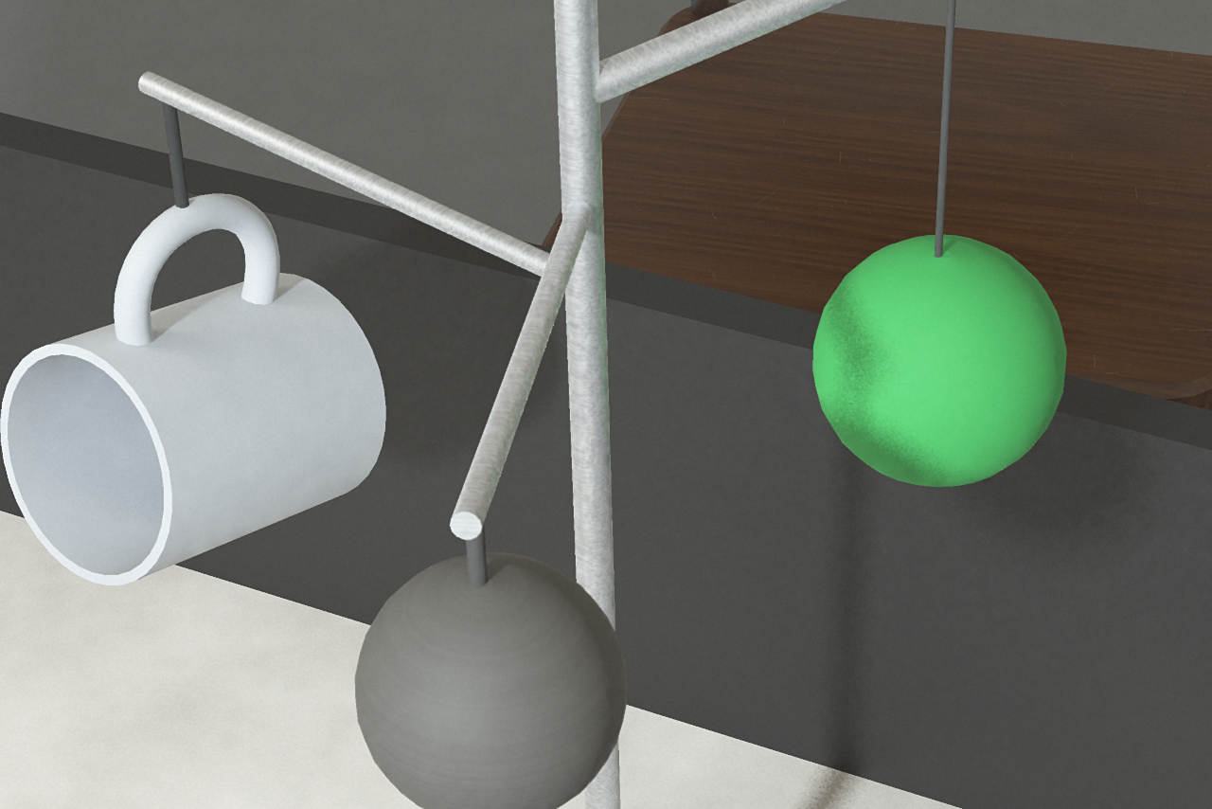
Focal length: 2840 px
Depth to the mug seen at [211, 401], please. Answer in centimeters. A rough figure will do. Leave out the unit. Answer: 78
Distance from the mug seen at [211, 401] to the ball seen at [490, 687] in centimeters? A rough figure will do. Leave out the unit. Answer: 25
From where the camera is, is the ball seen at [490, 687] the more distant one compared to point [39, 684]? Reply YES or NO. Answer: NO
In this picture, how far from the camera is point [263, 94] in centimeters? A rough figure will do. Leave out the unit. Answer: 291
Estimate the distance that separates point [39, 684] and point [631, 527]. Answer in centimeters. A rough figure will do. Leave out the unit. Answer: 24
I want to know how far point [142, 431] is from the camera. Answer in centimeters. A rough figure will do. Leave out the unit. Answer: 85
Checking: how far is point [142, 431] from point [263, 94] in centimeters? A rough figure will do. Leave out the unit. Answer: 211
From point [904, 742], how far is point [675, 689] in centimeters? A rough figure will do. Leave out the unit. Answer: 9
